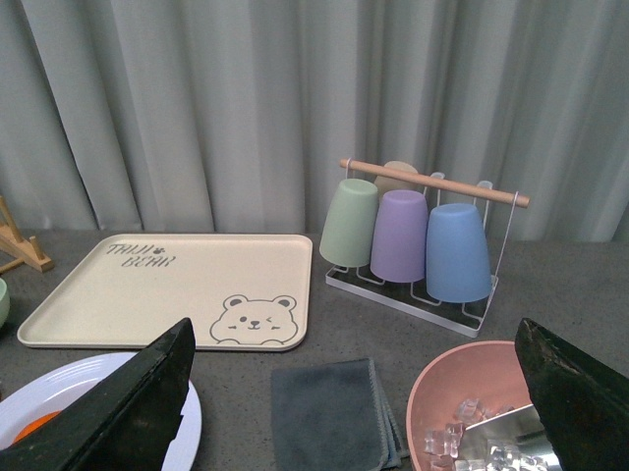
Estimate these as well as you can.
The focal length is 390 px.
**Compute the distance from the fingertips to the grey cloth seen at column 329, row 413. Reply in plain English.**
About 34.2 centimeters from the grey cloth seen at column 329, row 413.

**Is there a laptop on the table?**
No, there is no laptop on the table.

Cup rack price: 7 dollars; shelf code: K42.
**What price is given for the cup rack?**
7 dollars

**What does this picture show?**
A gripper's dark jaws reach over a grey table holding a cream tray with a bear face, a rack of pastel cups, a folded dark cloth, a white plate and a pink bowl with clear cubes in it.

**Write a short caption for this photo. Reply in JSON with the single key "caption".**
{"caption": "Tableware set out on a grey table in front of a curtain"}

